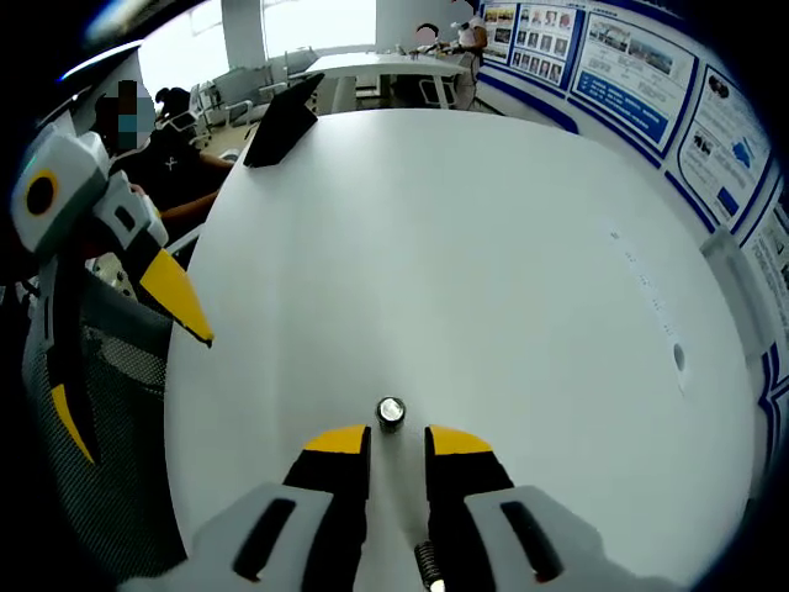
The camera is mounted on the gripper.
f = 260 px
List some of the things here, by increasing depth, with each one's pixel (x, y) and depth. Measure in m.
1. small metal cylinder: [390, 412], 0.118 m
2. white table: [517, 284], 0.231 m
3. gray office chair: [460, 90], 1.600 m

